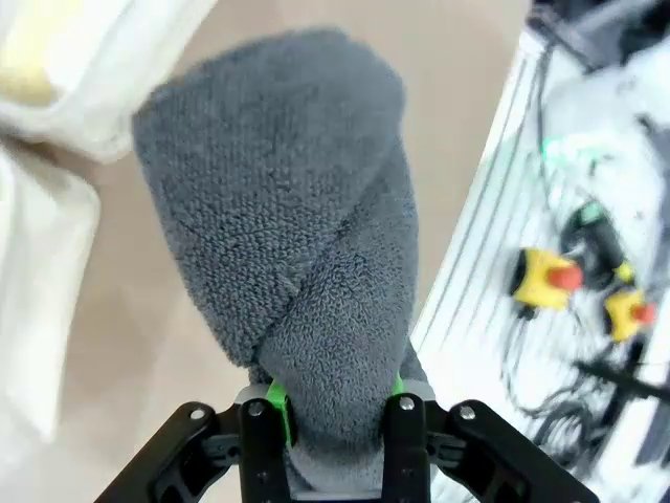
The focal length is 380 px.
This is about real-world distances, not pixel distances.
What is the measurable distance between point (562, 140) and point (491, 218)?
0.195m

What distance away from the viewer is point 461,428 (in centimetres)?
9.3

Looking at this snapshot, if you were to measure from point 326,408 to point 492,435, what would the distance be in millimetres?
48

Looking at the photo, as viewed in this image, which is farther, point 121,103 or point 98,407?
point 98,407

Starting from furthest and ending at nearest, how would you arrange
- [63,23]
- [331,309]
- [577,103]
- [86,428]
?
[577,103], [86,428], [63,23], [331,309]

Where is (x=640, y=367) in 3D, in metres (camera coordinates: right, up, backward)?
(0.621, -0.222, -0.566)

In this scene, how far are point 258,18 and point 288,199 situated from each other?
32.7cm

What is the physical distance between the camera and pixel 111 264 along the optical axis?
315mm

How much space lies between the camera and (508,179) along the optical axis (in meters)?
0.538

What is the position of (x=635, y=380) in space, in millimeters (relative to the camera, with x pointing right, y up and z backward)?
(424, -173, -392)

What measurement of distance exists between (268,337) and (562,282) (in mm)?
476

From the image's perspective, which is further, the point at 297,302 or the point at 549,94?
the point at 549,94

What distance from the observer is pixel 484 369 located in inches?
21.29

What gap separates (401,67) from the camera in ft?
1.153

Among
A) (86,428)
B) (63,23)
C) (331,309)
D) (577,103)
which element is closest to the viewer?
(331,309)

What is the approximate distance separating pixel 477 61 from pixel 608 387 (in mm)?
645

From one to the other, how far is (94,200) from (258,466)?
1.030ft

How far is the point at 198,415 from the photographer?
0.100 metres

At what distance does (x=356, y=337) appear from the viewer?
4.11 inches

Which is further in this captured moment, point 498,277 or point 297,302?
point 498,277

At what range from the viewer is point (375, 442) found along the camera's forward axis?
10.8 cm

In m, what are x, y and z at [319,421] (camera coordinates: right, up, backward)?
(-0.004, -0.049, -0.106)

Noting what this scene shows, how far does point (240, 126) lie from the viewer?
9.1cm
